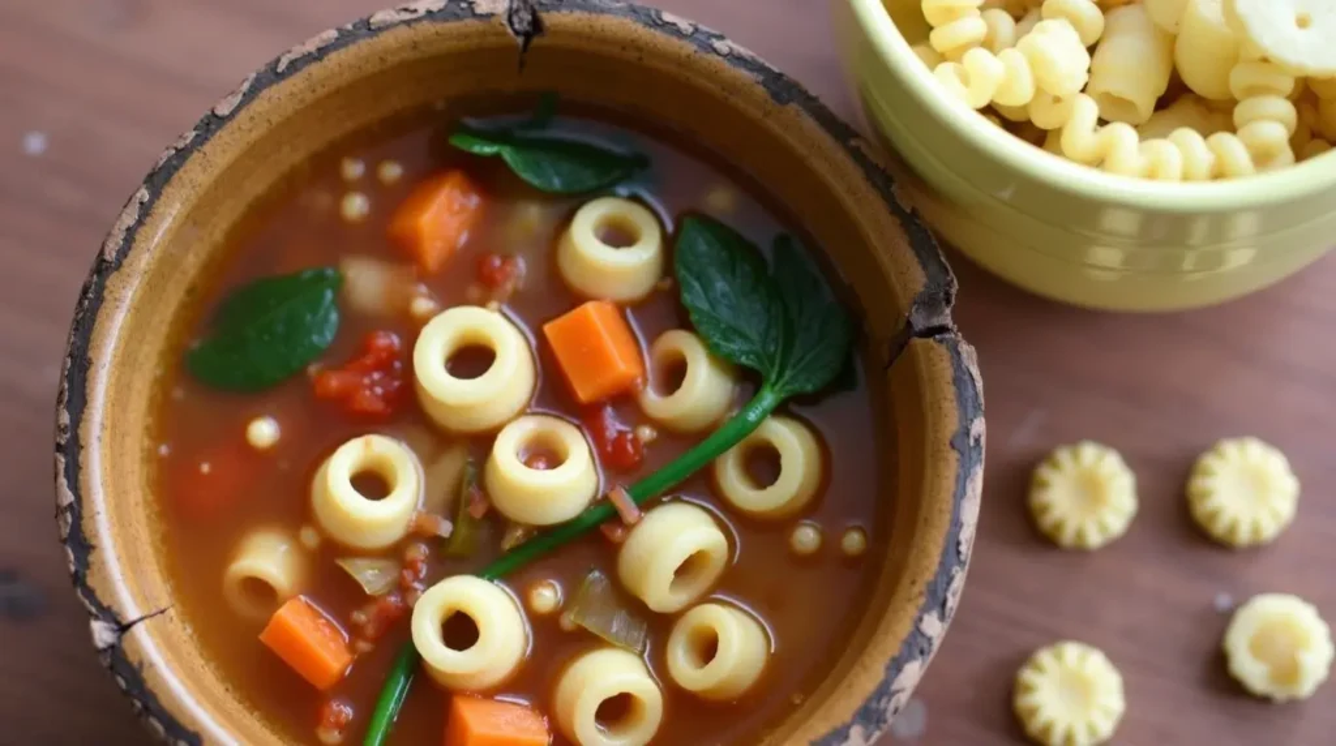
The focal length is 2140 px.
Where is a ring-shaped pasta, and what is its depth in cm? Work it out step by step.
Position in the image: (483, 389)
Opposite edges: (449, 308), (495, 428)
Size in the image = sqrt((495 - 449)^2 + (428 - 308)^2) = 129 px
True size: about 1.7 cm
Distance from the camera = focal length * true size / size in the image = 2140 * 1.7 / 129 = 28.2 cm
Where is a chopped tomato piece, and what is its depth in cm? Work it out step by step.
Position in the image: (369, 378)
Opposite edges: (320, 398), (402, 355)
Size in the image = sqrt((402 - 320)^2 + (398 - 355)^2) = 93 px
True size: about 1.2 cm
Distance from the camera = focal length * true size / size in the image = 2140 * 1.2 / 93 = 27.6 cm
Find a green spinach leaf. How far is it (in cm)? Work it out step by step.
Position in the image: (553, 159)
Opposite edges: (450, 140), (646, 167)
Size in the image = sqrt((646 - 450)^2 + (167 - 140)^2) = 198 px
True size: about 2.6 cm
Distance from the camera = focal length * true size / size in the image = 2140 * 2.6 / 198 = 28.1 cm
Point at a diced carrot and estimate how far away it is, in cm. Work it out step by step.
Position in the image: (596, 351)
Opposite edges: (570, 311), (622, 393)
Size in the image = sqrt((622 - 570)^2 + (393 - 311)^2) = 97 px
True size: about 1.2 cm
Distance from the camera = focal length * true size / size in the image = 2140 * 1.2 / 97 = 26.5 cm
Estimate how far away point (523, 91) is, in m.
0.283
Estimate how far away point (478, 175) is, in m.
0.286
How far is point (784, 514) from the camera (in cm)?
27.4
